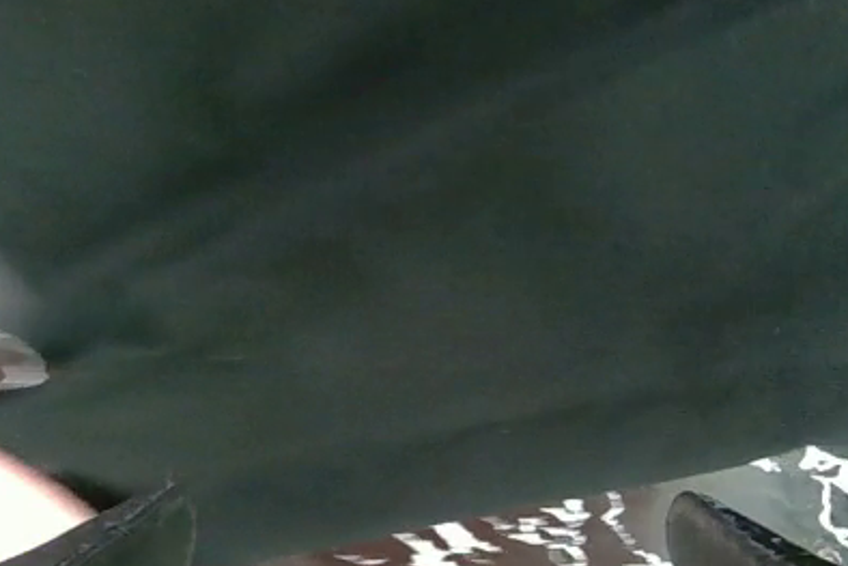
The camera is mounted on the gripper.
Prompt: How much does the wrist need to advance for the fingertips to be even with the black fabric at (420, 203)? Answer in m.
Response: Roughly 0.068m.

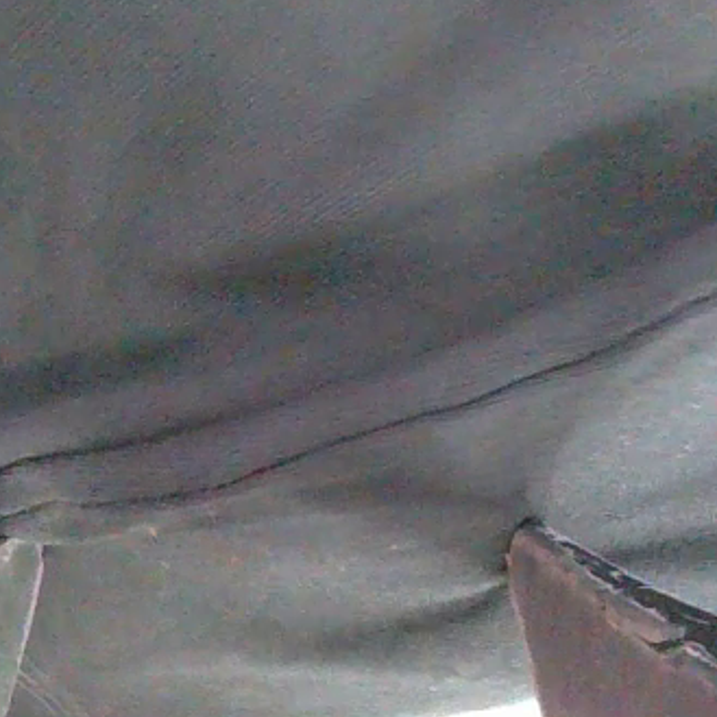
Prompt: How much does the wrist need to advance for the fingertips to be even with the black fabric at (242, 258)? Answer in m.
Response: Roughly 0.019m.

